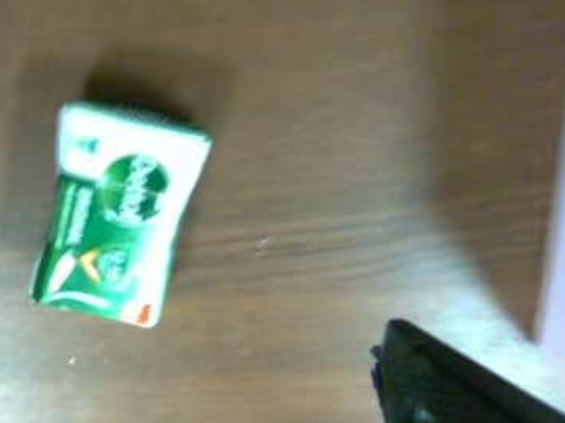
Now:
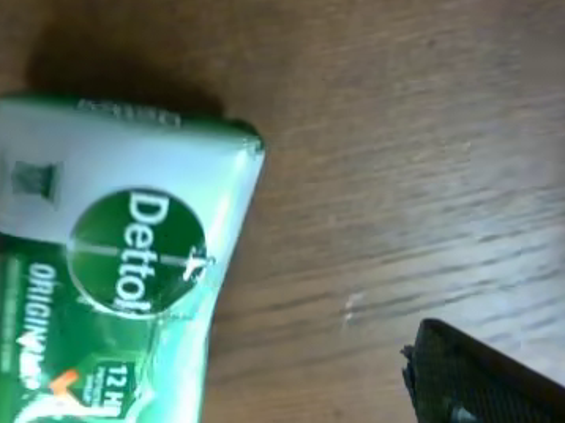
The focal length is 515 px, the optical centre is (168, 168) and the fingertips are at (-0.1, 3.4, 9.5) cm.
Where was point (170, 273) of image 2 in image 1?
[153, 200]
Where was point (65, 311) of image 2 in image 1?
[95, 216]
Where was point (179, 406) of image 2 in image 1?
[151, 280]
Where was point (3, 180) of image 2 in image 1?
[69, 145]
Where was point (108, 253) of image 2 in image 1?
[120, 186]
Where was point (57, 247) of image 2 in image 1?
[94, 180]
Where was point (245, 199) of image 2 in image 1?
[195, 167]
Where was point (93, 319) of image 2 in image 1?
[109, 223]
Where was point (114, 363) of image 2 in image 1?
[118, 249]
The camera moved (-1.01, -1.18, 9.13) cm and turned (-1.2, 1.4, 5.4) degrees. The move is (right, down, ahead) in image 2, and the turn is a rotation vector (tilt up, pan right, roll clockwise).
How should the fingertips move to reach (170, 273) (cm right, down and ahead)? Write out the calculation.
Match in image 1: (153, 200)
Lens distortion: small
Without the rotation = (153, 200) rotated by (1.2, -1.4, -5.4) degrees = (143, 191)
Parallax in y = 191 − 273 = -82 px
Pixels from centre = 191 − 168 = 23 px
Depth = (focal length × move down − pixels from centre × move ahead) / parallax = (515 × (-1.18) − 23 × 9.13) / (-82) = (-607.7 − 209.99) / (-82) = -817.69 / (-82) = 10.0 cm
Right of the camera = (x − centre x) × depth / focal length = (170 − 168) × 10.0 / 515 = 0.0 cm
Down from the camera = (y − centre y) × depth / focal length = (273 − 168) × 10.0 / 515 = 2.0 cm
From the fingertips = (right, down, depth) − fingertips = (0.0, 2.0, 10.0) − (-0.1, 3.4, 9.5) = (0.1, -1.4, 0.5) cm
Between the fingers? maybe
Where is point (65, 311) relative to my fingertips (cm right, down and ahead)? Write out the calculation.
Match in image 1: (95, 216)
Lens distortion: small
Without the rotation = (95, 216) rotated by (1.2, -1.4, -5.4) degrees = (87, 213)
Parallax in y = 213 − 311 = -98 px
Pixels from centre = 213 − 168 = 45 px
Depth = (focal length × move down − pixels from centre × move ahead) / parallax = (515 × (-1.18) − 45 × 9.13) / (-98) = (-607.7 − 410.85) / (-98) = -1018.55 / (-98) = 10.4 cm
Right of the camera = (x − centre x) × depth / focal length = (65 − 168) × 10.4 / 515 = -2.1 cm
Down from the camera = (y − centre y) × depth / focal length = (311 − 168) × 10.4 / 515 = 2.9 cm
From the fingertips = (right, down, depth) − fingertips = (-2.1, 2.9, 10.4) − (-0.1, 3.4, 9.5) = (-2.0, -0.5, 0.9) cm
Between the fingers? maybe
